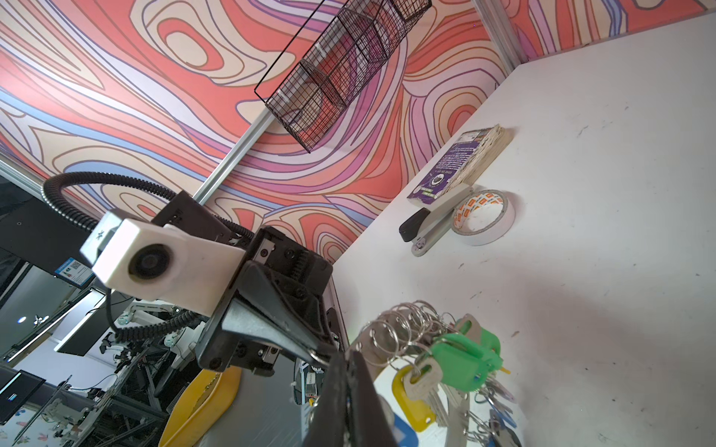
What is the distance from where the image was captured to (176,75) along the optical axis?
1.833ft

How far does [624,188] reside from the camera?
0.952 feet

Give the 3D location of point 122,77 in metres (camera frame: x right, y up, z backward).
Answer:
(-0.478, 0.295, -0.544)

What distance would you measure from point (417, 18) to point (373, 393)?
66.8 centimetres

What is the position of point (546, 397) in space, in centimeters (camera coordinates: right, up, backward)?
(18.7, -15.1, -23.0)

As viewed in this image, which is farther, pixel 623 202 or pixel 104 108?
pixel 104 108

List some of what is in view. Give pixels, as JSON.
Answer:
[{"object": "small split rings", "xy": [500, 428]}]

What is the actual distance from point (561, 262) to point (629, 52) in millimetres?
391

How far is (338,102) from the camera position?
557mm

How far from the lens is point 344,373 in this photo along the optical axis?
8.0 cm

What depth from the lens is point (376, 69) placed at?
499 mm

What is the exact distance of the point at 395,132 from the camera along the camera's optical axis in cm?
68.5

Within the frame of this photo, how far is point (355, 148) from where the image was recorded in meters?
0.679

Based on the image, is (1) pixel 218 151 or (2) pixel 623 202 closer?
(2) pixel 623 202

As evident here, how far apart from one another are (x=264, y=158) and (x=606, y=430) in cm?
67.8

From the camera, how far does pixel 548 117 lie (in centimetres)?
45.2

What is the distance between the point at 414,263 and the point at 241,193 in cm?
46.5
